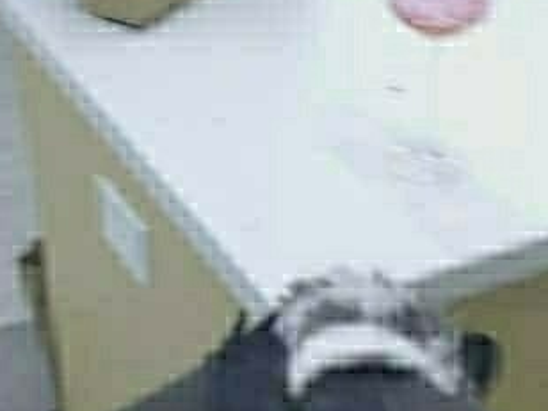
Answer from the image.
sensor-to-point at 351,171 distance	96 cm
nearer item, the point at 539,47 vs the point at 431,29	the point at 431,29
distance from the point at 539,47 to the point at 351,171	33 cm
direct distance the point at 68,362–the point at 4,372	48 cm
the point at 4,372 vs the point at 148,185 depth delta	106 cm
the point at 392,182 / the point at 431,29 distance	14 cm
the point at 392,182 vs the point at 68,362 nearer	the point at 392,182
